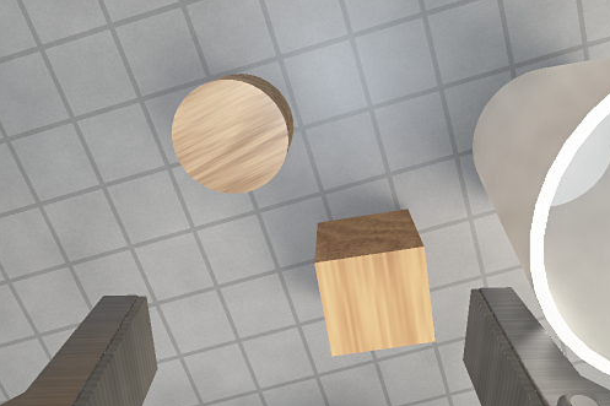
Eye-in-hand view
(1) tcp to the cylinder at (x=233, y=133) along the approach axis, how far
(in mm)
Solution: About 56 millimetres
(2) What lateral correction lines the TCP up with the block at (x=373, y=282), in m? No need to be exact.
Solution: 0.02 metres right
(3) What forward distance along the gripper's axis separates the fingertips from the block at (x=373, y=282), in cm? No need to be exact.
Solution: About 4 centimetres
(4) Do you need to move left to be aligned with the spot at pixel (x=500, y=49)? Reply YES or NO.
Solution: NO
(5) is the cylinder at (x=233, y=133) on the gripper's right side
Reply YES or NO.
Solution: NO
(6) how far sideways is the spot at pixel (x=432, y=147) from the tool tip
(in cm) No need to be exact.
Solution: 5 centimetres right
